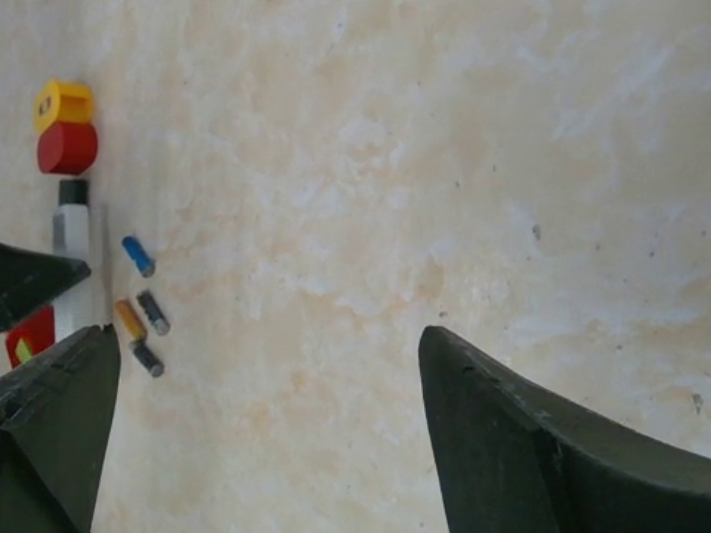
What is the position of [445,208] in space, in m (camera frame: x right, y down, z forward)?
(0.041, -0.027, 0.306)

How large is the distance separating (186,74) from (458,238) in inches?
10.02

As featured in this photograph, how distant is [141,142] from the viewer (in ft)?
1.614

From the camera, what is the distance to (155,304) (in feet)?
1.581

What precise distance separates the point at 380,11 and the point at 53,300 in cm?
33.2

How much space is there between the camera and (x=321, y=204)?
36.0 cm

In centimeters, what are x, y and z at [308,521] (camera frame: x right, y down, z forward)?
(-2.9, 15.0, 37.7)

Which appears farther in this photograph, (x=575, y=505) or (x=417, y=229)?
(x=417, y=229)

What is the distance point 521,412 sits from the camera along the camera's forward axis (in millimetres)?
97

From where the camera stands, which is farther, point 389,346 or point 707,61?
point 389,346

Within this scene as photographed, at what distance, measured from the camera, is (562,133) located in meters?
0.267

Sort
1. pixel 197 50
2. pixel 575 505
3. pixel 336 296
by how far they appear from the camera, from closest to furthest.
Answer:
pixel 575 505
pixel 336 296
pixel 197 50

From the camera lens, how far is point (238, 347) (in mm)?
415

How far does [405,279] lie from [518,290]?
6.0cm

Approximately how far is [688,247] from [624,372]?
2.05 inches

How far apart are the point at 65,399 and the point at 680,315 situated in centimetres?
21.3

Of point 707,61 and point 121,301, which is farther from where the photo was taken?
point 121,301

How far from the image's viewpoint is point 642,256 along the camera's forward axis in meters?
0.249

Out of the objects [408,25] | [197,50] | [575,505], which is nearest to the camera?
[575,505]

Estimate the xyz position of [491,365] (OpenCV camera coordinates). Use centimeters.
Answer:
(2.4, 1.8, 12.0)

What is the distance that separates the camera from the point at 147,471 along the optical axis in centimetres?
50.3

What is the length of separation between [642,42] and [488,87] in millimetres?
64

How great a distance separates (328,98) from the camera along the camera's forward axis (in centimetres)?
35.3
